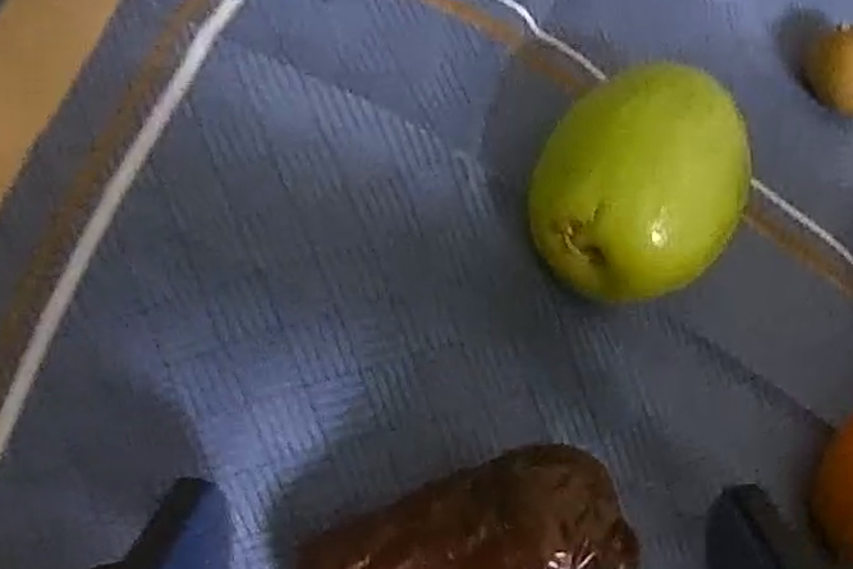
Query: Image-space vertical direction needed to move the green fruit at (637, 193) onto the dark date at (509, 551): up or down?
Result: down
Query: If the fingers spread to 8 cm, is the green fruit at (637, 193) narrow enough for them?
Result: yes
Query: From the camera's view, to reach the green fruit at (637, 193), which way must the dark date at (509, 551) travel horizontally?
Result: right
